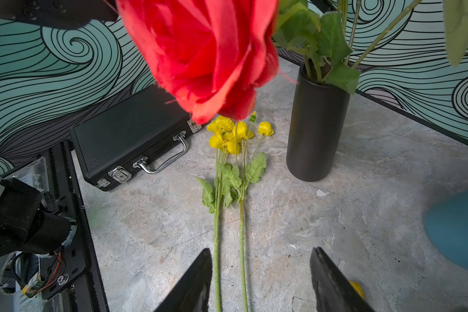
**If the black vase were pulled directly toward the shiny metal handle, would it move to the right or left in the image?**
left

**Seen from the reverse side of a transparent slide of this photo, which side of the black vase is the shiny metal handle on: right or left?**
right

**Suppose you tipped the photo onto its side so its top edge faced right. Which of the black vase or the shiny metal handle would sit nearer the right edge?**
the black vase

